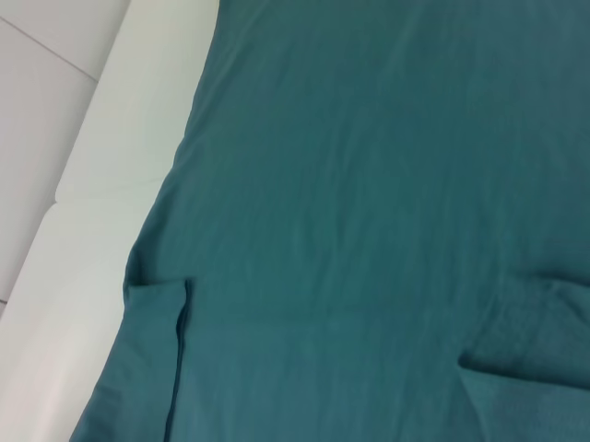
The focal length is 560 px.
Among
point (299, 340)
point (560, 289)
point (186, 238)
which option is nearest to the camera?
point (560, 289)

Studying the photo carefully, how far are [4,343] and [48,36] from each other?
0.487m

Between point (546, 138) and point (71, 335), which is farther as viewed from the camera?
point (71, 335)

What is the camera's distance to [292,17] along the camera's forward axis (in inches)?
23.99

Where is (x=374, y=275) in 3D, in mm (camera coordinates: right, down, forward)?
(51, 37, 388)

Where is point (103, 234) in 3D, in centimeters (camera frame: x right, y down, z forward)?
(-24.3, 1.4, 69.2)

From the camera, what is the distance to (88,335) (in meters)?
0.613

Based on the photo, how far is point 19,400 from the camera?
65.5 cm

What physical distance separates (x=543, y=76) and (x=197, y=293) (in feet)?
1.094

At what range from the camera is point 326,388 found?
376 millimetres

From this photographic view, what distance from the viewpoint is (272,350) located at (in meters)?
0.423

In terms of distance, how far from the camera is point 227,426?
42.1 centimetres

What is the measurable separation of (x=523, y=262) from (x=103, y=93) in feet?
2.505

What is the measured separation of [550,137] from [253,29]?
413 mm

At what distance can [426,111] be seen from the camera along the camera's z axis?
0.422 meters

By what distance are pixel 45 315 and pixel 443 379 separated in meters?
0.551

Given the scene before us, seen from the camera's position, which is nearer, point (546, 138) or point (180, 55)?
point (546, 138)

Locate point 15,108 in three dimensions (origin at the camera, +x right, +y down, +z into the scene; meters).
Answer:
(-0.433, -0.174, 0.856)

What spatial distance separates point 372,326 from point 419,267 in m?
0.050

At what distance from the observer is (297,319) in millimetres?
420

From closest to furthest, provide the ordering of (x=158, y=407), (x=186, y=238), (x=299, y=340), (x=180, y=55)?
(x=299, y=340) < (x=158, y=407) < (x=186, y=238) < (x=180, y=55)

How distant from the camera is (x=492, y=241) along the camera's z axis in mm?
340

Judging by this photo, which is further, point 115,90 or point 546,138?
point 115,90
